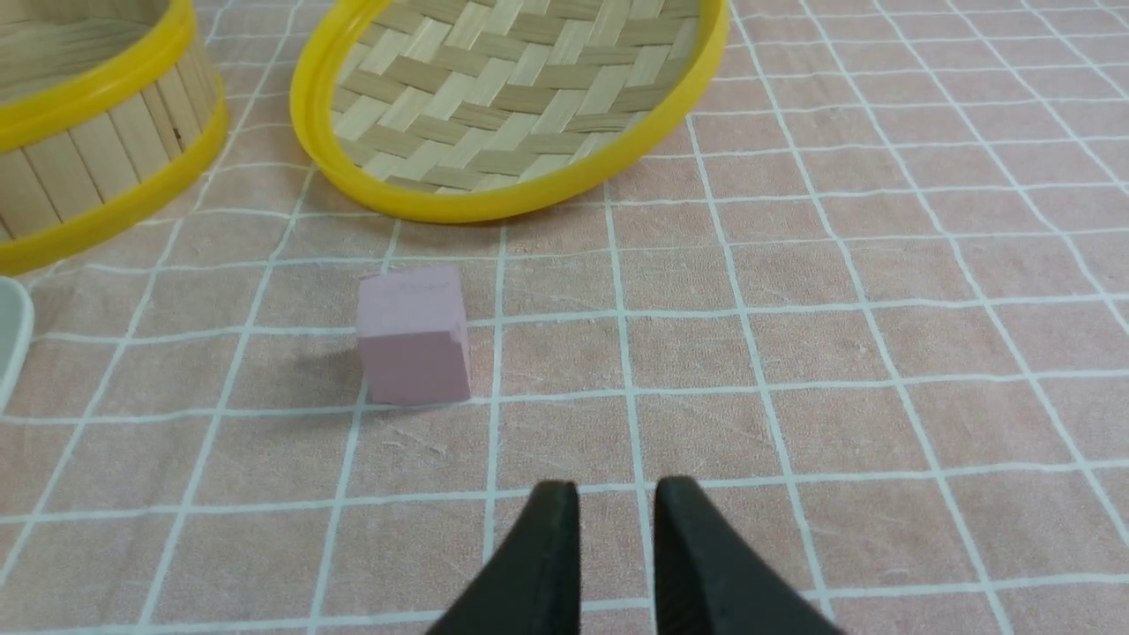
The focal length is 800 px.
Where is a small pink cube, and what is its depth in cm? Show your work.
Pixel: (413, 335)
Endpoints: (406, 271), (418, 405)
Size in pixels = √((418 − 406)² + (405 − 271)²) = 135 px
Actual size ≈ 4.7 cm
Depth = focal length × actual size / size in pixels = 800 × 4.7 / 135 = 27.9 cm
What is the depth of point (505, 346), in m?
0.31
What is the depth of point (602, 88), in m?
0.39
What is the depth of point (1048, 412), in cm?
27.4
